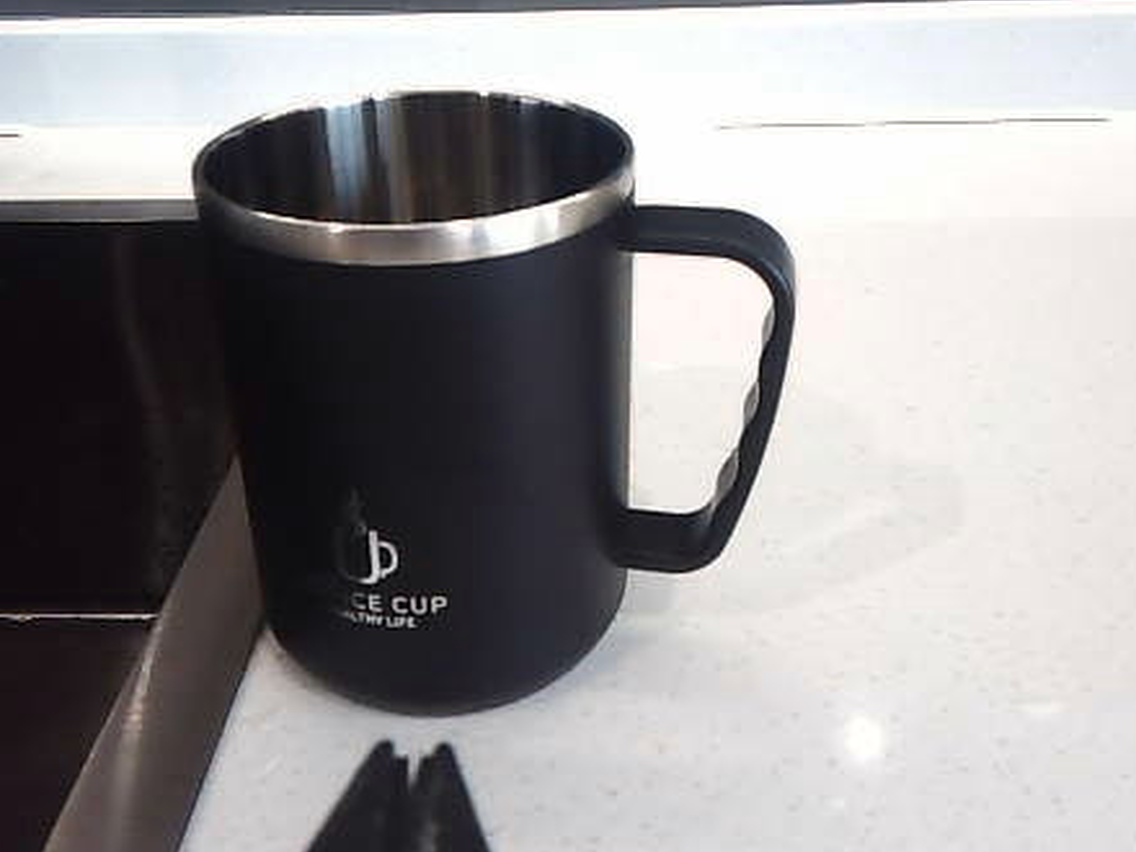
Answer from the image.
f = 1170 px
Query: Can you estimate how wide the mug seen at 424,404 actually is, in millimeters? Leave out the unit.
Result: 106
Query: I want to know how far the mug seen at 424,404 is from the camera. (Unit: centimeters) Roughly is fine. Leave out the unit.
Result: 20
